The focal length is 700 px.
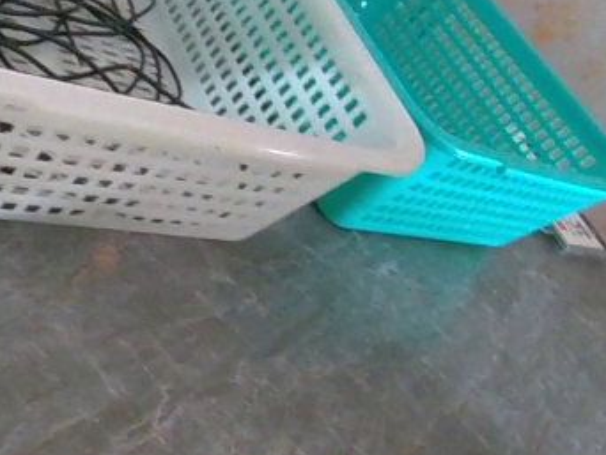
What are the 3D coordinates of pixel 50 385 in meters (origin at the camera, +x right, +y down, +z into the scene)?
(-0.099, 0.062, 0.261)

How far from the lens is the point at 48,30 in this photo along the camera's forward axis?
15.29 inches

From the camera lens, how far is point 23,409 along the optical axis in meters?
0.248

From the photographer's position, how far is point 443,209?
46.8 cm

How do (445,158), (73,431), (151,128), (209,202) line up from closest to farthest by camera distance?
(151,128) → (73,431) → (209,202) → (445,158)

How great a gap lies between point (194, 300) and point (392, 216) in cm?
16.5

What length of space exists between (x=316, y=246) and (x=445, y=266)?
12.3 cm

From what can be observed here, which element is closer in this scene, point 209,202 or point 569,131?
point 209,202

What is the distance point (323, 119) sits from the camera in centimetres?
38.0

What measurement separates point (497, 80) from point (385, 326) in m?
0.291

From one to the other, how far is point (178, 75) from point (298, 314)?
0.603 ft

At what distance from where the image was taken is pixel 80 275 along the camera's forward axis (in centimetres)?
30.7

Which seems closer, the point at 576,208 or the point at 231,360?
the point at 231,360

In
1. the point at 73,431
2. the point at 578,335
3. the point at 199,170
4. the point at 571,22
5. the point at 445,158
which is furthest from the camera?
the point at 571,22

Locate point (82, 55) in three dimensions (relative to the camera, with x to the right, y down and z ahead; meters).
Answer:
(-0.125, -0.097, 0.388)

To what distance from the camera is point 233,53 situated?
43.5cm

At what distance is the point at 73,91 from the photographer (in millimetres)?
217

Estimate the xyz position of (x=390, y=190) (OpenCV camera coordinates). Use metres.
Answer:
(0.049, -0.021, 0.418)

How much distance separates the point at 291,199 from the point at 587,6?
23.33 inches

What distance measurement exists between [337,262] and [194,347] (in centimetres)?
14.1

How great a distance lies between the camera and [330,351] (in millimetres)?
376

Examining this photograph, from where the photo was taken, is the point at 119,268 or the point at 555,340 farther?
the point at 555,340

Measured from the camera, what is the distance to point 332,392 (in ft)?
1.167
